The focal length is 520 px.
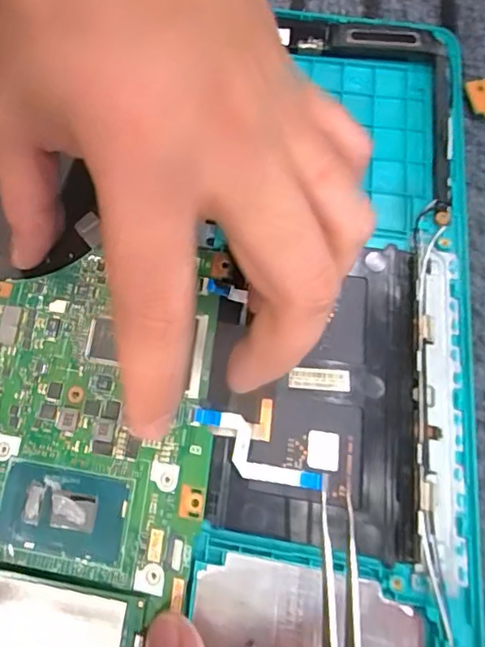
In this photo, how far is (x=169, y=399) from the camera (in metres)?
0.16

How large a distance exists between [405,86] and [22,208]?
0.17 m

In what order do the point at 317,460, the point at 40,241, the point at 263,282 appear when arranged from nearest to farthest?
the point at 263,282
the point at 40,241
the point at 317,460

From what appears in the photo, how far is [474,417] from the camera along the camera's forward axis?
0.21 meters

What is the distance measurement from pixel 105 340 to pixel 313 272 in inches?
3.48

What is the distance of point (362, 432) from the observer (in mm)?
202

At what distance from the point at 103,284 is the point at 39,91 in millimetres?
84

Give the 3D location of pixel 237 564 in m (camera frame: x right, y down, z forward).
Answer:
(-0.004, 0.075, 0.194)

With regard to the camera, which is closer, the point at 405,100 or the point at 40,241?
the point at 40,241

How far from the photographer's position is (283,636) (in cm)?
19.3

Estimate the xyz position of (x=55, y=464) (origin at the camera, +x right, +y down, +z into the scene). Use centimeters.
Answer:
(-6.5, 4.6, 18.5)

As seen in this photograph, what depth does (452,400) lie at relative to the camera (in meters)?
0.20

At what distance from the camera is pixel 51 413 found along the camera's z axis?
18.7 cm

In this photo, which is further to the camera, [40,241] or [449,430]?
[449,430]

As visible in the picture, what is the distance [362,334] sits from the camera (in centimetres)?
20.7

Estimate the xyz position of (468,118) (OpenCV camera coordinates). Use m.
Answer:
(0.096, -0.090, 0.223)

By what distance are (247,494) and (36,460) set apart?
0.241 ft

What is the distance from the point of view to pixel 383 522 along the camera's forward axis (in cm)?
19.9

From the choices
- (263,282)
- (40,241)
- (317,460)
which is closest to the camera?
(263,282)

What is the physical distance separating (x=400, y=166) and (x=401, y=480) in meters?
0.12

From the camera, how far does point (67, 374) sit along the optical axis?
7.42 inches

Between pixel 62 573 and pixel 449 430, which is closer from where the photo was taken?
pixel 62 573

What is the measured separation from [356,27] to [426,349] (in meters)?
0.14
